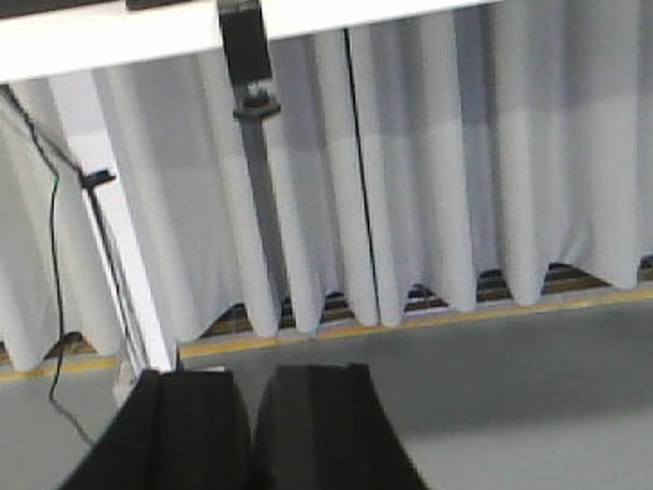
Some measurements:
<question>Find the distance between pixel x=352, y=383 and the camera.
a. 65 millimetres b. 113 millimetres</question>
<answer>b.</answer>
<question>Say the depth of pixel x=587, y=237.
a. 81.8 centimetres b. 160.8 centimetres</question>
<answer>b.</answer>
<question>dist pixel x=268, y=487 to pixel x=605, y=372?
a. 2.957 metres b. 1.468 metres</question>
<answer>b.</answer>
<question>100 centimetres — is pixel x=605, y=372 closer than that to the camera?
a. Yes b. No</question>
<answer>b.</answer>
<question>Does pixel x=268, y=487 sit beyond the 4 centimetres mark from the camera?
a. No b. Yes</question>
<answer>b.</answer>
